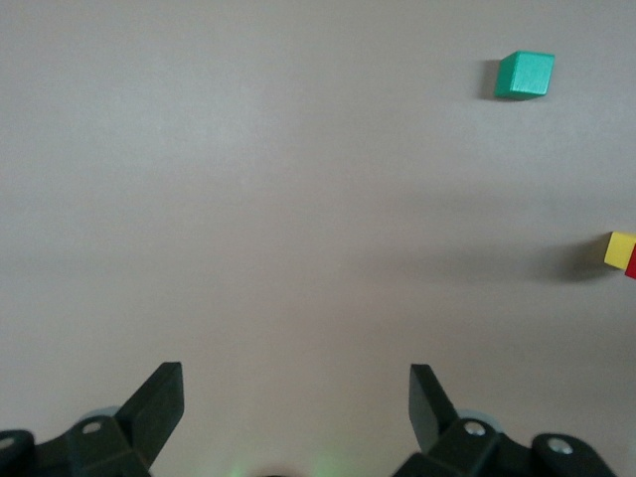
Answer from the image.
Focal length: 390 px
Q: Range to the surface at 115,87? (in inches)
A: It's 21.4 in away.
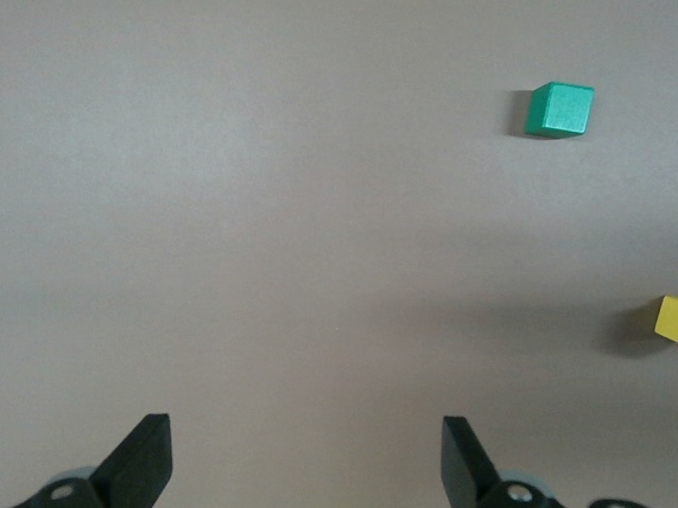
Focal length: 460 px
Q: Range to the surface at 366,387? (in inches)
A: It's 23.6 in away.
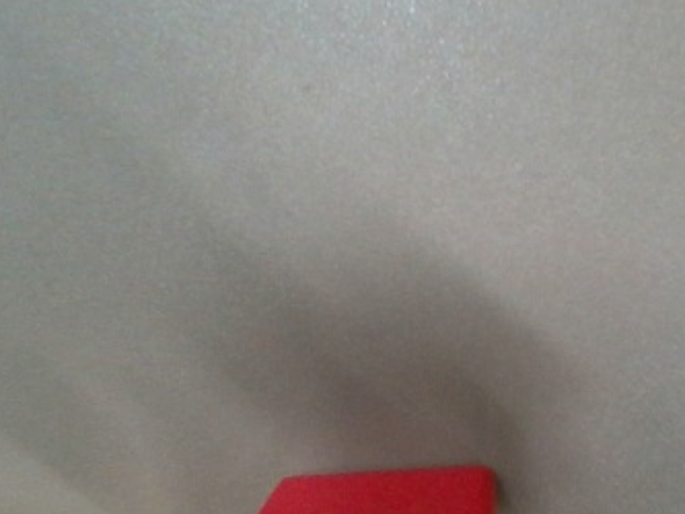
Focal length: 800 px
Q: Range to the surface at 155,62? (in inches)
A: It's 7.1 in away.
